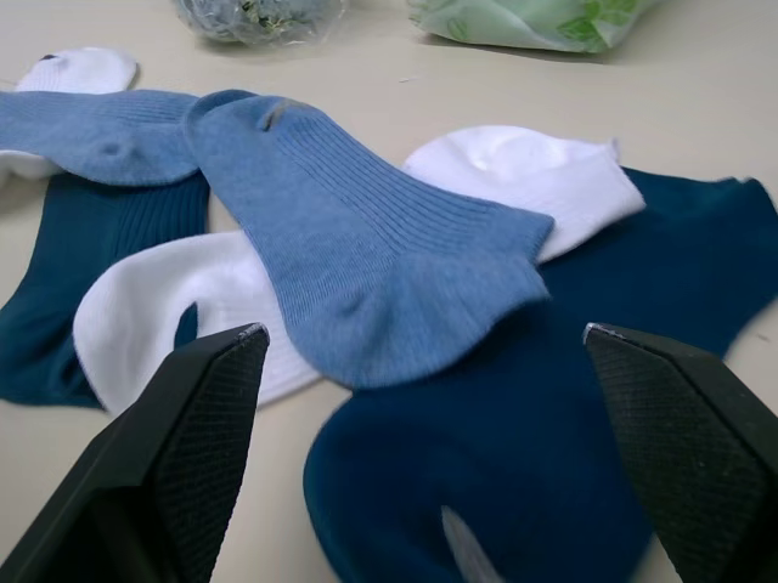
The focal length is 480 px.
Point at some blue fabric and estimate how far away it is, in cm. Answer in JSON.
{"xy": [501, 440], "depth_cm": 12.6}
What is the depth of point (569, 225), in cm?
18.1
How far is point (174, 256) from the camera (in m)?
0.177
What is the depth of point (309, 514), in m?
0.118
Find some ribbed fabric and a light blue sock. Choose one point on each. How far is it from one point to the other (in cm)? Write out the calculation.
Ribbed fabric: pixel (125, 322), depth ~ 15.4 cm
Light blue sock: pixel (119, 139), depth ~ 24.8 cm
Difference in the image plane ~ 10.6 cm
Depth difference = 24.8 - 15.4 = 9.4 cm
Total distance = sqrt(difference in the image plane**2 + depth difference**2) = sqrt(10.6**2 + 9.4**2) = 14.2 cm
